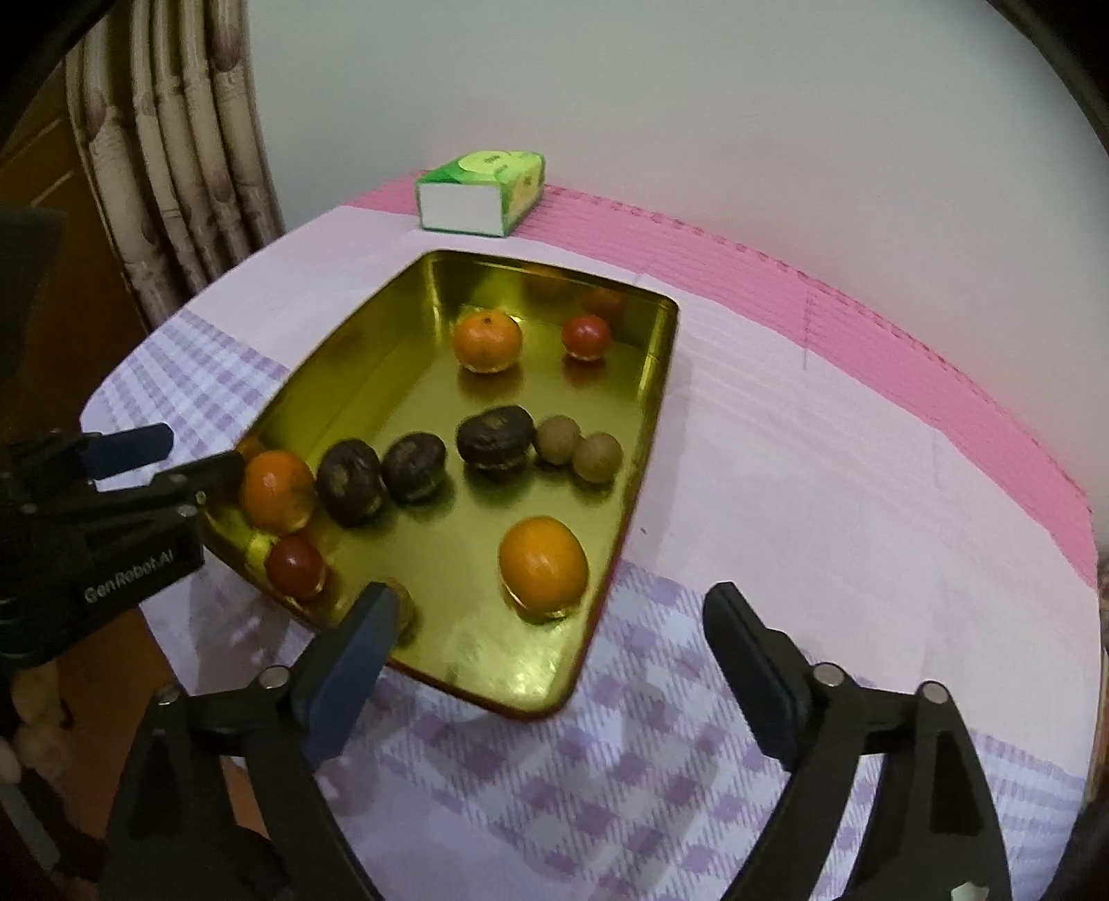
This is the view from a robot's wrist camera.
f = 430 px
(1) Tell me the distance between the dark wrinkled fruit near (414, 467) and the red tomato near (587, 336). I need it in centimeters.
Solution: Roughly 13.0 centimeters
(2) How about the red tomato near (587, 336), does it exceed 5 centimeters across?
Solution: No
